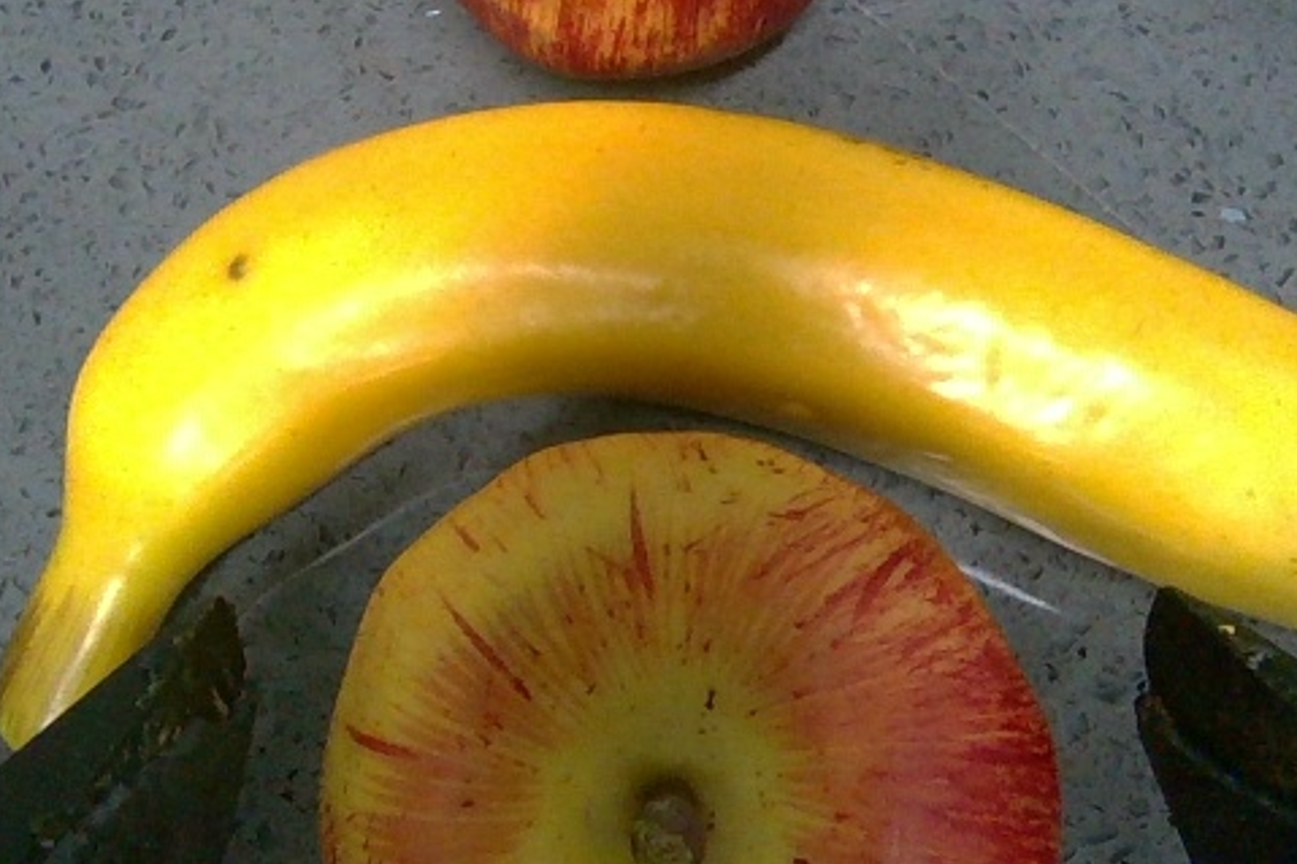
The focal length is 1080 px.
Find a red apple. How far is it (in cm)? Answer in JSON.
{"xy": [694, 759], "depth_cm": 9.0}
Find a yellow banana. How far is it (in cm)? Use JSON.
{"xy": [737, 299], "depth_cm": 13.1}
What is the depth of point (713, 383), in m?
0.137
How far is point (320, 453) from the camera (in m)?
0.142
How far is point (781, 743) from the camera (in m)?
0.089
